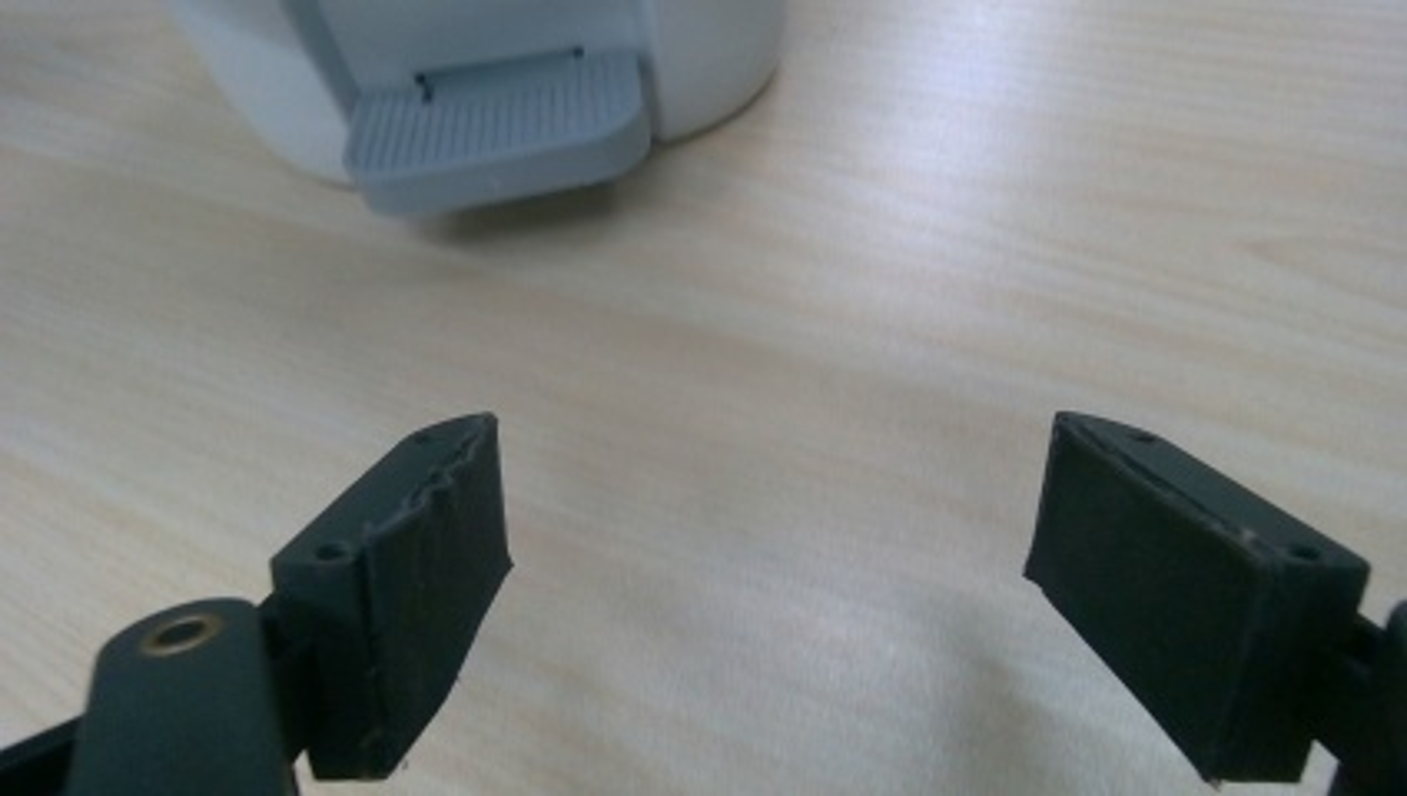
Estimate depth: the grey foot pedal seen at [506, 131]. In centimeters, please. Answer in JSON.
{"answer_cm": 15.9}
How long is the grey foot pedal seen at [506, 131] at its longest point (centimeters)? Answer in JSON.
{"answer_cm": 6.7}
